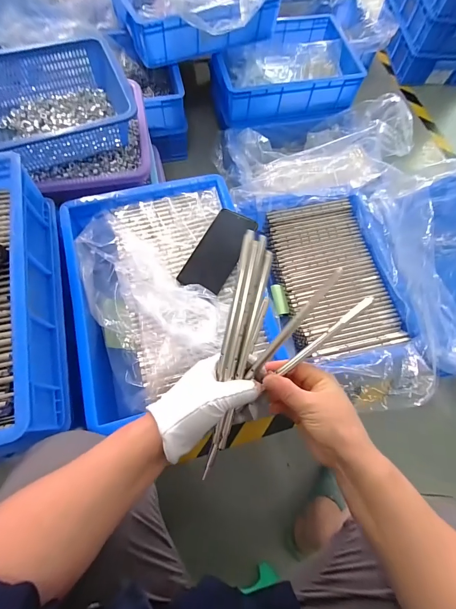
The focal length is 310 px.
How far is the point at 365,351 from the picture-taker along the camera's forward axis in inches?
22.93

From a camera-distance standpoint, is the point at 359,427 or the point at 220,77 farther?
the point at 220,77

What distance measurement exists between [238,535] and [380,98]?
1165 millimetres

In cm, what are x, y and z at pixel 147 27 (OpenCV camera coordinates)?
(-19.7, -67.5, 75.7)

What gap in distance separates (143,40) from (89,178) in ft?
1.44

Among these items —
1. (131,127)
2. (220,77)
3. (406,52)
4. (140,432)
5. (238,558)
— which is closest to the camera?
(140,432)

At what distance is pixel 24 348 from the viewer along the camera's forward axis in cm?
35.9

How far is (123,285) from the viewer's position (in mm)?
476

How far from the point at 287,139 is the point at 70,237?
76.6cm

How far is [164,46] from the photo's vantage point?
808 mm

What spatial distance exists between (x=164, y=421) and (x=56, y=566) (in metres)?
0.13

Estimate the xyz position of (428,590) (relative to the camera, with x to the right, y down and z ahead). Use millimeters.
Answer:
(156, 223, 241)

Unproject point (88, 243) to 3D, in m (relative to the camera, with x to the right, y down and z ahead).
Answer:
(-0.223, -0.096, 0.493)

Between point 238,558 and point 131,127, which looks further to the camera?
point 238,558

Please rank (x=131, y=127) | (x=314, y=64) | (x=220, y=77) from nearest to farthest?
(x=131, y=127) < (x=220, y=77) < (x=314, y=64)

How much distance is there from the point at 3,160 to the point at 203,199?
311 millimetres

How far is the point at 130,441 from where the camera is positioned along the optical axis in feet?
0.87

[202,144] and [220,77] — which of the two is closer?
[220,77]

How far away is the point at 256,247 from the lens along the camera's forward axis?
0.32 metres

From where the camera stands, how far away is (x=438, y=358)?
23.04 inches

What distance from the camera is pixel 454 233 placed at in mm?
764

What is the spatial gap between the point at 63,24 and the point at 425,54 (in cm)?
117.0

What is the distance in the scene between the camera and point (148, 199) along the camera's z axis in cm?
57.9
